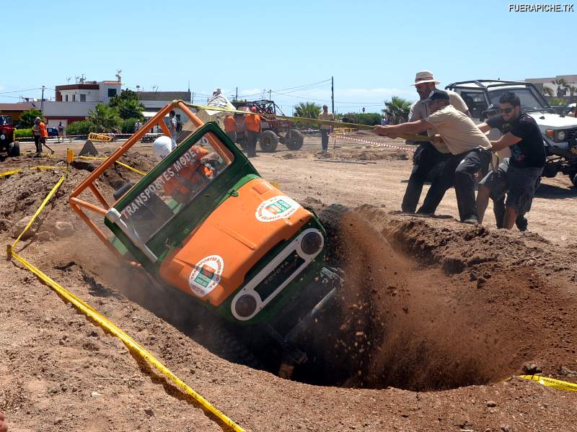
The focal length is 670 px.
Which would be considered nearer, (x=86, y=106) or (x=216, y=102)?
(x=216, y=102)

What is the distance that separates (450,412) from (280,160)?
17234 mm

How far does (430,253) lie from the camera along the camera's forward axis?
266 inches

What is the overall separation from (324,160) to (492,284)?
15.0 meters

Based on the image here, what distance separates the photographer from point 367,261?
6.51 metres

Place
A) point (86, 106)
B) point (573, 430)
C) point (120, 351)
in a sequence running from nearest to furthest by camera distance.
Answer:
point (573, 430) → point (120, 351) → point (86, 106)

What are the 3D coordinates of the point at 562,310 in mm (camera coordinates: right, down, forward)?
(2062, 715, 5039)

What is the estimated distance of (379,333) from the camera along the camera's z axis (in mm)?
6047

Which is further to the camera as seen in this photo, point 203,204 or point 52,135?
point 52,135

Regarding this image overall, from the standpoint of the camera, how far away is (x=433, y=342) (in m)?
5.62

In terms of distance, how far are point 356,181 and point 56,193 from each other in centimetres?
736

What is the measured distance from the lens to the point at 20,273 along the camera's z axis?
6754 mm

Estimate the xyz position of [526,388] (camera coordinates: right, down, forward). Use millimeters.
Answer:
(1446, 1048, 4059)

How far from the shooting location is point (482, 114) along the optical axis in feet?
41.9

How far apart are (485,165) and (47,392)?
6.42 meters

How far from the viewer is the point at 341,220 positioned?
7.02 m

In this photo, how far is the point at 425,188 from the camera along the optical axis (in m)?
13.8

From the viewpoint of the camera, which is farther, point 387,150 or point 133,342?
point 387,150

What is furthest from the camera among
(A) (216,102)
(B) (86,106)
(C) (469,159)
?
(B) (86,106)

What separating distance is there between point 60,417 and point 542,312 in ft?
11.5

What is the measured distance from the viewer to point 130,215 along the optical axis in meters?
5.73

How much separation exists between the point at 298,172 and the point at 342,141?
1609 centimetres

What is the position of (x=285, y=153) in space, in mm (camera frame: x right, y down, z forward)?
(-117, -2284, 24203)
